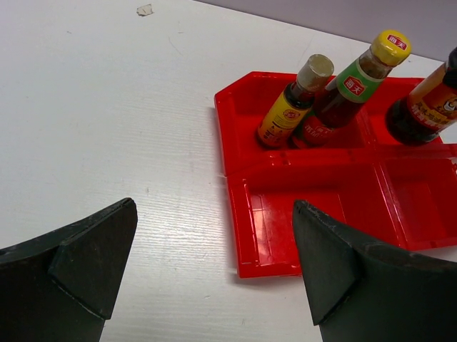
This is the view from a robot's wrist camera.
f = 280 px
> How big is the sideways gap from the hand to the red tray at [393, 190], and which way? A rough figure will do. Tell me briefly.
Just about 8 inches right.
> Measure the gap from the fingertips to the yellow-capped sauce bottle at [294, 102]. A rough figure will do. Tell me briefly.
8 inches.
